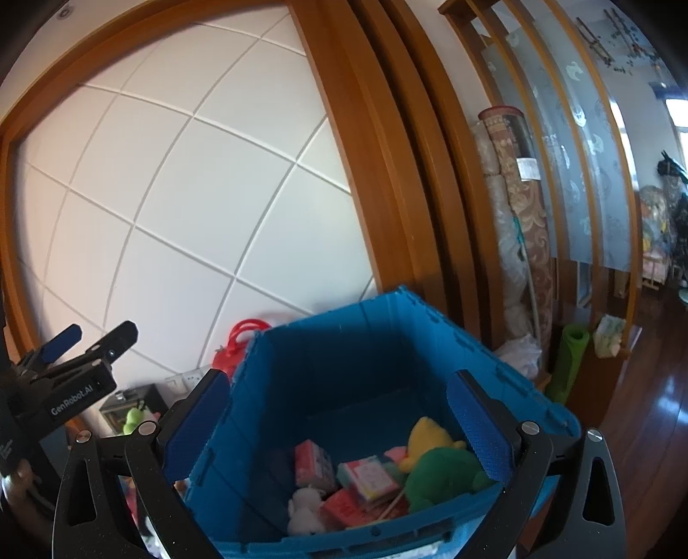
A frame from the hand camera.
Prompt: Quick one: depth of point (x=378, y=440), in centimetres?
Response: Roughly 56 cm from the viewpoint.

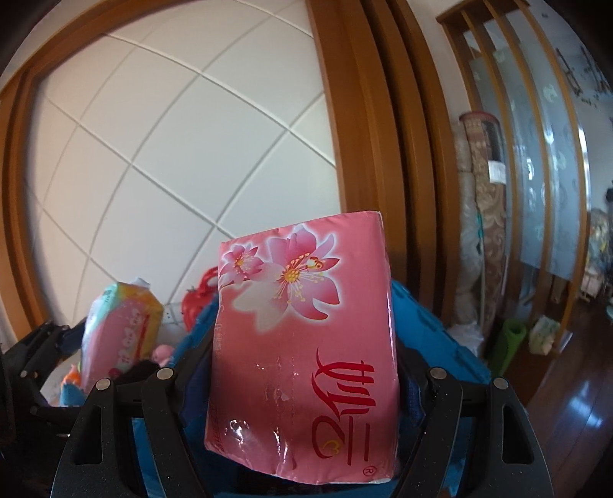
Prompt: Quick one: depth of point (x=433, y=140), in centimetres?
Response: Roughly 68 cm from the viewpoint.

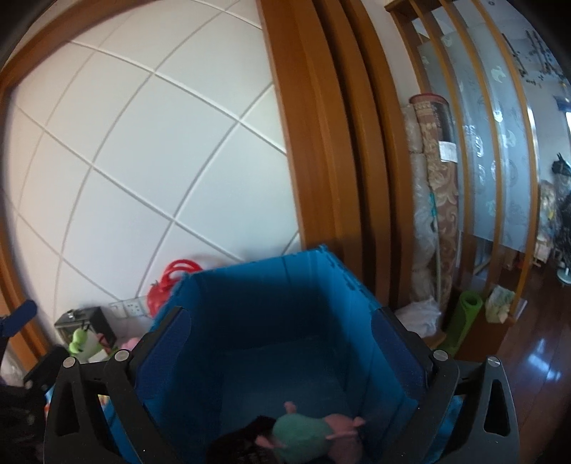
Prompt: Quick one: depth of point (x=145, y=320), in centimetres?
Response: Roughly 75 cm from the viewpoint.

